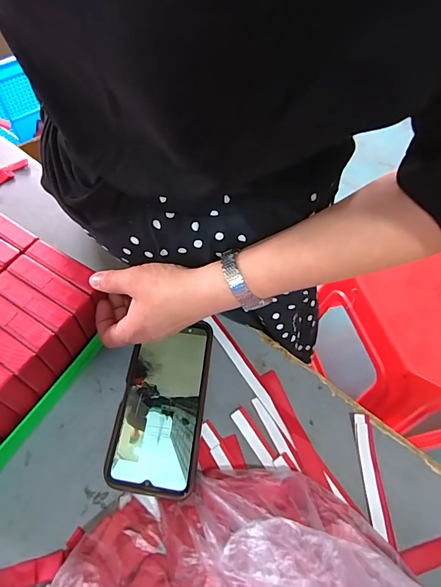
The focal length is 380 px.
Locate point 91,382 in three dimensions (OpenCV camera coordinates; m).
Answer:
(-0.136, 0.092, 0.404)

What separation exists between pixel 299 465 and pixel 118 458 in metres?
0.16

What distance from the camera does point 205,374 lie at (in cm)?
40.2

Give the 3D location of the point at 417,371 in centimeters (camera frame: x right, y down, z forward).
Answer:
(33.0, 12.7, 70.1)

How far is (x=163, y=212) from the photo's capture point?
294 millimetres

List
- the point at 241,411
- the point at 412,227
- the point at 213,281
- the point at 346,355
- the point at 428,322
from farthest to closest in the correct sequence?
the point at 346,355
the point at 428,322
the point at 241,411
the point at 213,281
the point at 412,227

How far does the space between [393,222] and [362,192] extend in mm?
38

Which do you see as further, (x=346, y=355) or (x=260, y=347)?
(x=346, y=355)

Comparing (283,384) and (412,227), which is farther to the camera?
(283,384)

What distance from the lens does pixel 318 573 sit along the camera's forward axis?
0.25 meters

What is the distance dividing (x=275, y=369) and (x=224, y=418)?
7.3 centimetres

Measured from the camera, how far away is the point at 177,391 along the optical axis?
1.283 feet

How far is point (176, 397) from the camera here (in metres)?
0.39

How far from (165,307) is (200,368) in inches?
4.70

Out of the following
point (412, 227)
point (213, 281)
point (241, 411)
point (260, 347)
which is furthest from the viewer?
point (260, 347)

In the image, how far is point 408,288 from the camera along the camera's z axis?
0.80 m

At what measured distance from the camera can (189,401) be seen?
0.39 meters

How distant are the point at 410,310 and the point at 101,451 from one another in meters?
0.63

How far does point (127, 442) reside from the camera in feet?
1.20

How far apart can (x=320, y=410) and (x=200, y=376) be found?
12.1 centimetres

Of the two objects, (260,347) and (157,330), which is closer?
(157,330)

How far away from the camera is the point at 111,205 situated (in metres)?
0.30

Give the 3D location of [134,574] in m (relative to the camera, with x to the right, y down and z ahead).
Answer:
(-0.068, 0.213, 0.317)
